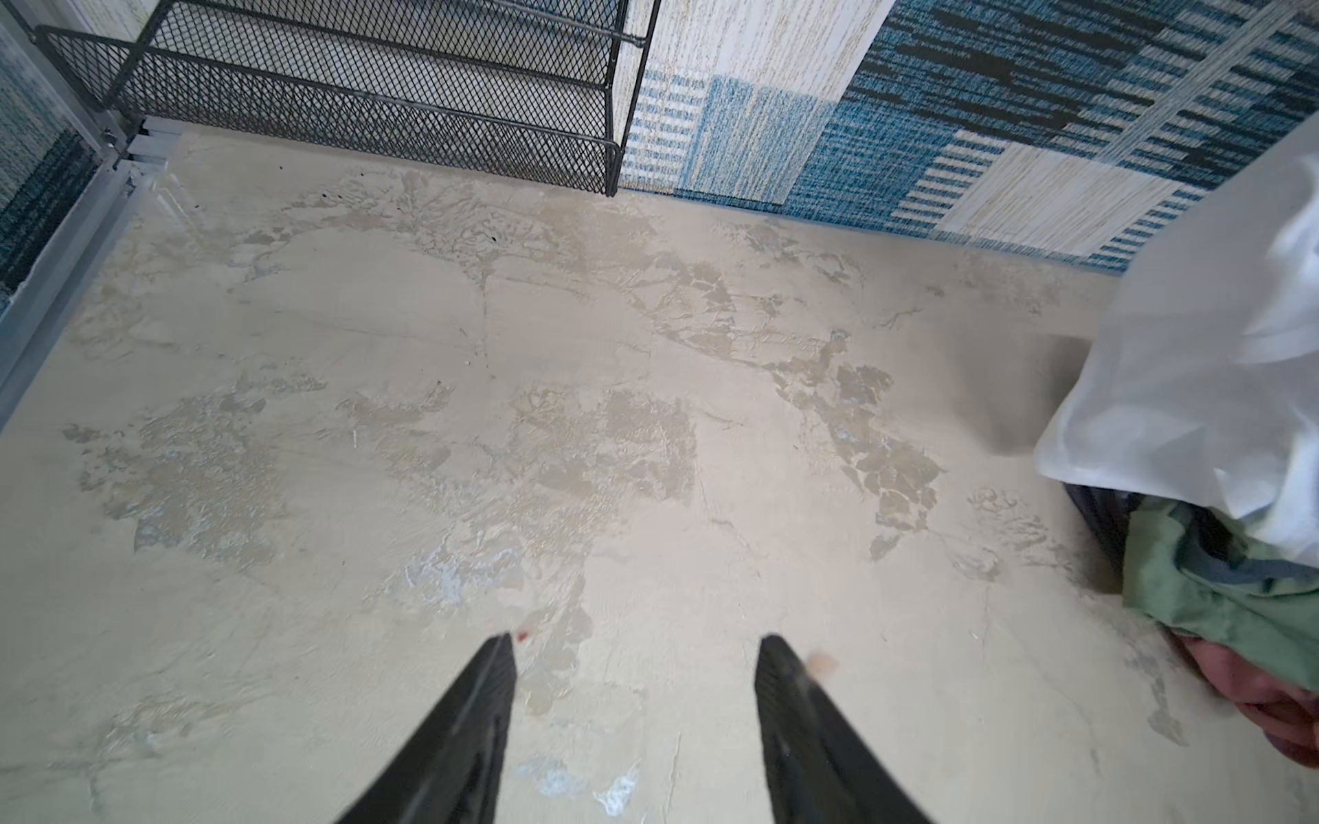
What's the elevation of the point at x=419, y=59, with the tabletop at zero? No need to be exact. 8cm
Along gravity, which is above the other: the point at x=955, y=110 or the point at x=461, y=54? the point at x=955, y=110
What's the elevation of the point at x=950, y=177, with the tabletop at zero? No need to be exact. 6cm
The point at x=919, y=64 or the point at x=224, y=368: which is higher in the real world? the point at x=919, y=64
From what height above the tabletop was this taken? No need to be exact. 32cm
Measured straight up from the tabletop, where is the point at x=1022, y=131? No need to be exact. 11cm
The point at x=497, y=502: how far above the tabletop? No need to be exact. 0cm
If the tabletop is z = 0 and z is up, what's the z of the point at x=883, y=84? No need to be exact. 12cm
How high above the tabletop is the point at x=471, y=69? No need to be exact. 8cm
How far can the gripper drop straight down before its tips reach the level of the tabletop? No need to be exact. 21cm
